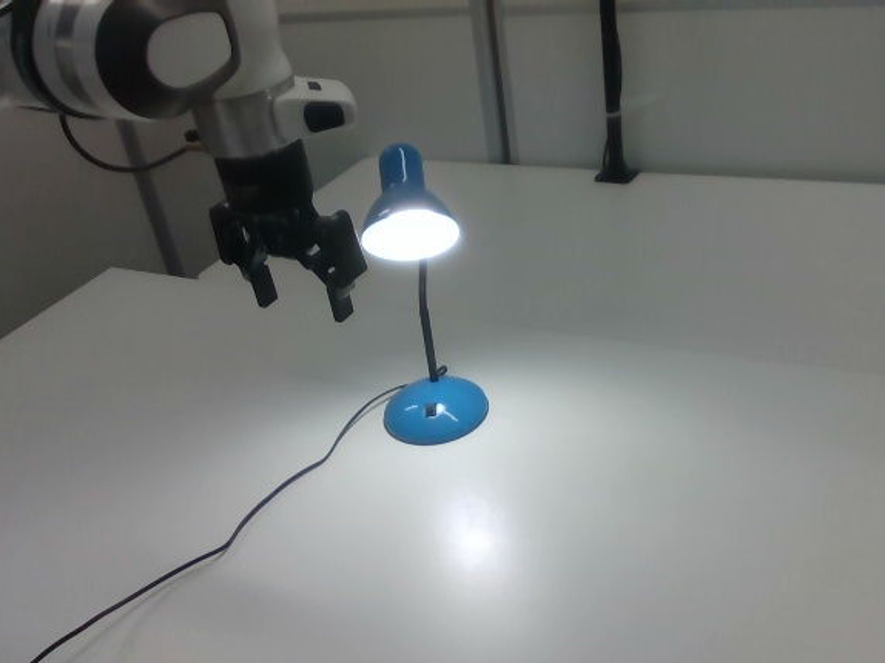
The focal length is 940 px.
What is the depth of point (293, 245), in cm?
81.6
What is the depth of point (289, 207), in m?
0.792
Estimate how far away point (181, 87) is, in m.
0.656
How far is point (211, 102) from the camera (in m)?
0.730
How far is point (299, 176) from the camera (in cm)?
79.1
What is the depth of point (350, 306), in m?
0.854
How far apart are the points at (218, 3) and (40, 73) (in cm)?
13.5
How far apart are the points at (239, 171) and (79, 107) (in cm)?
13.2
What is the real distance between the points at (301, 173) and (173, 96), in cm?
15.3
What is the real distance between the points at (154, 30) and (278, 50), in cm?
13.2
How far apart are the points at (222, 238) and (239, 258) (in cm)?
2.5
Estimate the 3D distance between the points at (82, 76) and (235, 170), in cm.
15.0
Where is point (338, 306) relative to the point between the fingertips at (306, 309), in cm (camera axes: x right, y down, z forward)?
3.6, 0.0, -3.8
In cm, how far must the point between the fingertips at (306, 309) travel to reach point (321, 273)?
6.9
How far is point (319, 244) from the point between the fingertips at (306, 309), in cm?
7.3
